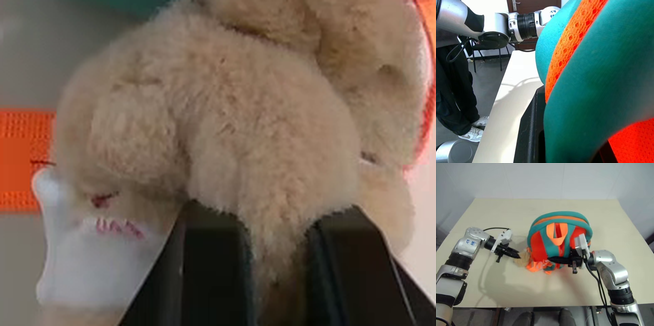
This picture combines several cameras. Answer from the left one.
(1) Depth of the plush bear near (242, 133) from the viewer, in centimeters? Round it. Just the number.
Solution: 9
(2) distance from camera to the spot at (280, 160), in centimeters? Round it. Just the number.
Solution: 8
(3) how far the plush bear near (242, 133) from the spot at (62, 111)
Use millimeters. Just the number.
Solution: 35
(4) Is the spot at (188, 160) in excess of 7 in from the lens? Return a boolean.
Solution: False
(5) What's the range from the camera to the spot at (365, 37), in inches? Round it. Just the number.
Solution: 4
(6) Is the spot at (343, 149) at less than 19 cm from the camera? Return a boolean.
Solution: True
